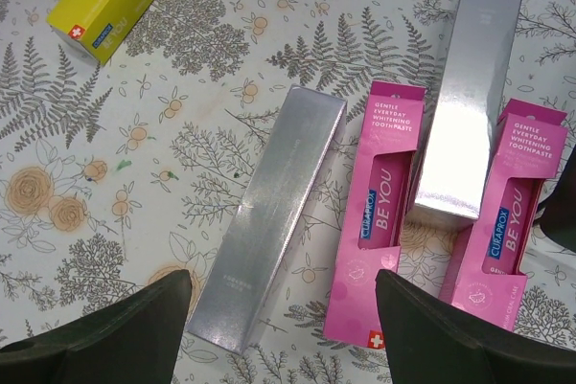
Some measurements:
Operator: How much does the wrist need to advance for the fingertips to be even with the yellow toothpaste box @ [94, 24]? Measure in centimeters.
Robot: 21.7 centimeters
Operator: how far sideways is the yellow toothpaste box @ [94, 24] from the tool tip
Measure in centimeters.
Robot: 14.3 centimeters left
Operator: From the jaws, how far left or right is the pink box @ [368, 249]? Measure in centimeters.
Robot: 5.1 centimeters right
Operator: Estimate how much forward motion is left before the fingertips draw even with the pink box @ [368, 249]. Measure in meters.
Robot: 0.056 meters
